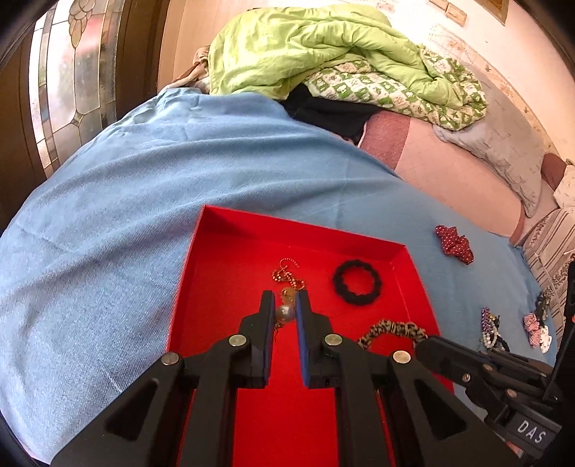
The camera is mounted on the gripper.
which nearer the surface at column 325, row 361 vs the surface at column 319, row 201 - the surface at column 325, row 361
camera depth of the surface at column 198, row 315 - 15 cm
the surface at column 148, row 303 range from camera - 15 cm
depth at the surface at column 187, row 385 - 6 cm
